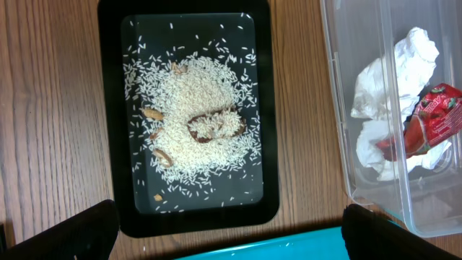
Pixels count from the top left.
How far apart are the jaw tips and the black tray @ (253, 209)? Use cm. A rough figure will do. Reply in plain English.
23 cm.
Which way must you shift to be aligned with the red wrapper @ (435, 125): left or right? Reply in plain English.
For the red wrapper @ (435, 125), it's right.
Distance from the jaw tips to the red wrapper @ (435, 125) along the approach axis? Use cm. A rough figure will do. Reply in plain English.
The red wrapper @ (435, 125) is 20 cm ahead.
